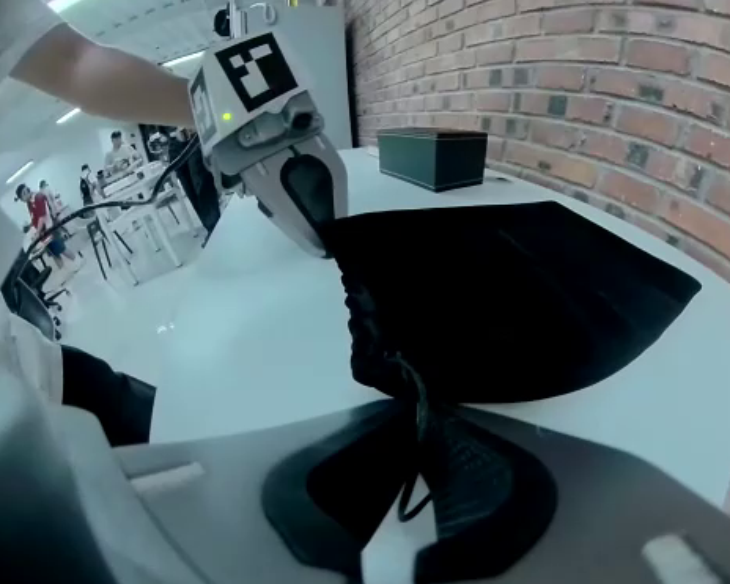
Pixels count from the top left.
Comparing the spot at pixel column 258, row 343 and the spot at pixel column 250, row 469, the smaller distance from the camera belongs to the spot at pixel column 250, row 469.
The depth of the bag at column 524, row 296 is 139 mm.
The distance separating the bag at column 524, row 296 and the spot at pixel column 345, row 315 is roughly 128 mm.
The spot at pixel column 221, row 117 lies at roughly 155 mm from the camera.
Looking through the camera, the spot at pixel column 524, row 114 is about 361 mm away.
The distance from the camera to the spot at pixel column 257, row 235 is 309 mm.
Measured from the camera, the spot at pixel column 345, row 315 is 173 mm away.
